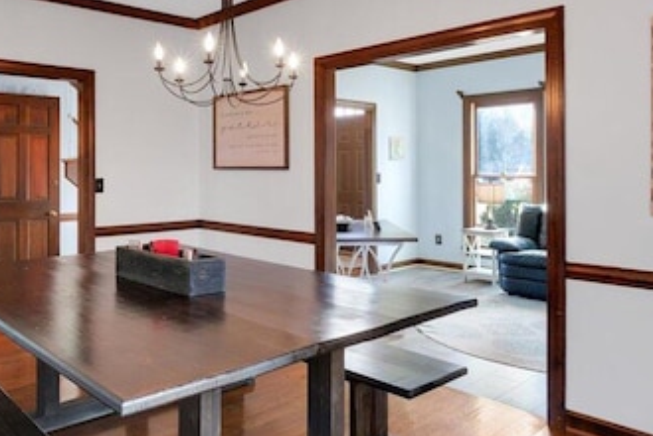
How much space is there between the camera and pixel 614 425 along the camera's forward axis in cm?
283

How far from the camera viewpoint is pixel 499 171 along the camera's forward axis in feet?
23.5

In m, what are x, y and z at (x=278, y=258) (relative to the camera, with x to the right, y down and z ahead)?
(-0.37, 0.29, 4.35)

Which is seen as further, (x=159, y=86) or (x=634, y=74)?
(x=159, y=86)

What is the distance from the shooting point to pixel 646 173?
8.78 feet

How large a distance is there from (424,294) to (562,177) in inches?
41.1

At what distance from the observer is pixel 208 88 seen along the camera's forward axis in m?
4.72

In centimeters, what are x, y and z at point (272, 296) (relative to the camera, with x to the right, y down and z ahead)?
(-21, 29, 221)

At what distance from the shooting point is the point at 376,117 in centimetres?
711

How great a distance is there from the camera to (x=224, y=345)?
1.62 m

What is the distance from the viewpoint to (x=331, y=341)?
1.69 metres

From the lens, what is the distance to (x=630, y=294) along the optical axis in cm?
276

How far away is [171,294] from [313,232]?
1954mm

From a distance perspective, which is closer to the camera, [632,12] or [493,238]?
[632,12]

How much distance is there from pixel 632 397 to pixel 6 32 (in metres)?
4.09

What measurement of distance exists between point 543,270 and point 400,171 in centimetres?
242

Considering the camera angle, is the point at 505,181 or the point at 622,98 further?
the point at 505,181

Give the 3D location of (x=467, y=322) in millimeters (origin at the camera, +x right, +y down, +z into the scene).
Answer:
(1084, 801, 4904)

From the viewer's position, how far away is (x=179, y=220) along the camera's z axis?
4.84 m

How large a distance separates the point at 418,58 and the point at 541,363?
431 cm

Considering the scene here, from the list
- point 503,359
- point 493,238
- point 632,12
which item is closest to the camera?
point 632,12

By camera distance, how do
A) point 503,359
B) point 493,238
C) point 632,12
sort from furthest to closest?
point 493,238 → point 503,359 → point 632,12

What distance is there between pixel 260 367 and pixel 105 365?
38 centimetres
